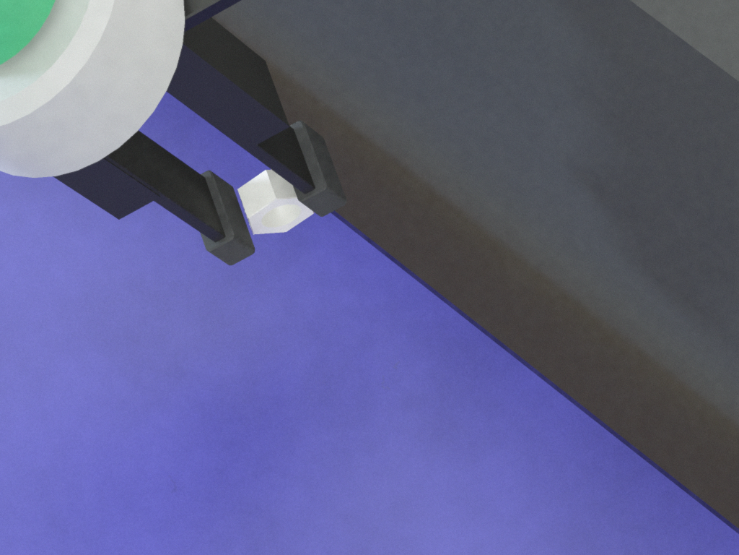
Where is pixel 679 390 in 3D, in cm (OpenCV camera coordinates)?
(10.1, 3.7, 107.4)

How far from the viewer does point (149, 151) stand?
3.056 feet

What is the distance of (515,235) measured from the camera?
3.508ft

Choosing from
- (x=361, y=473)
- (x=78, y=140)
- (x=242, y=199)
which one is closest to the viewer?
(x=78, y=140)

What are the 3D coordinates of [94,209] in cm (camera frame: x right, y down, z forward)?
(-8.9, -2.2, 106.5)

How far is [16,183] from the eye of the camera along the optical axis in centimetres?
106.8

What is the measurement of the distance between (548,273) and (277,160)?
17.1 cm

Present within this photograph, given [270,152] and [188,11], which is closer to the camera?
[188,11]

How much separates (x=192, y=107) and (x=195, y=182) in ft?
0.237

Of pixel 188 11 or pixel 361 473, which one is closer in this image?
pixel 188 11

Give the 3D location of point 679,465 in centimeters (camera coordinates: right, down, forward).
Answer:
(10.6, 6.5, 113.3)

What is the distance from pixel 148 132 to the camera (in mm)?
1074

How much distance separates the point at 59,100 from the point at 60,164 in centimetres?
3.1

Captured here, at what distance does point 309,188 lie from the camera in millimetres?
950

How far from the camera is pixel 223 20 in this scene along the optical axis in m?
1.108

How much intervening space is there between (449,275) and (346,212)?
0.165 feet

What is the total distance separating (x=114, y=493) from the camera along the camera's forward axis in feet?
3.380

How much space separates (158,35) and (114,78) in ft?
0.061

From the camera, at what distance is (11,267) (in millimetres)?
1057

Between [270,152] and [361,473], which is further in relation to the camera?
[361,473]

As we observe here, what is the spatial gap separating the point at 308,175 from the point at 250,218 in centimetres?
2.6

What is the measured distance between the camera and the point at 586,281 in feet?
3.466

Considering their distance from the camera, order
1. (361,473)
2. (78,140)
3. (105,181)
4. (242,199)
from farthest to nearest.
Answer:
(361,473), (242,199), (105,181), (78,140)
